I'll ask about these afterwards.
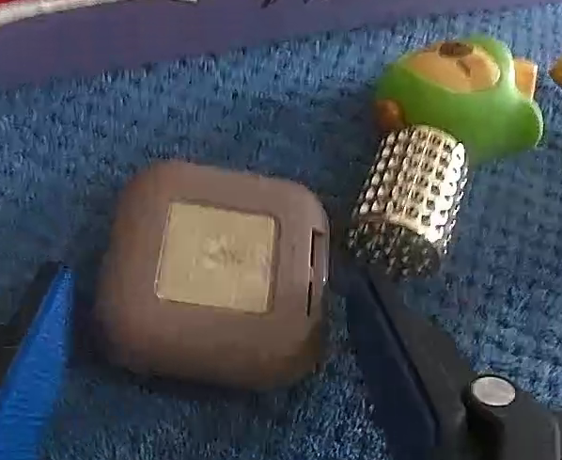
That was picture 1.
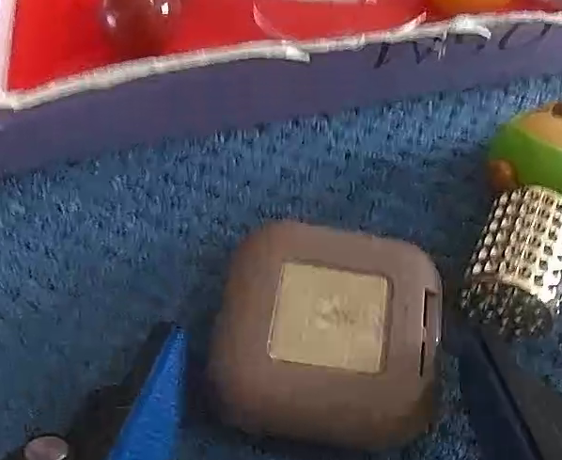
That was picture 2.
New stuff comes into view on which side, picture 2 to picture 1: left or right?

right

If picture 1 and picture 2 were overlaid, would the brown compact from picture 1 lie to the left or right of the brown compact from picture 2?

left

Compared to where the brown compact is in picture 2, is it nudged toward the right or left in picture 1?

left

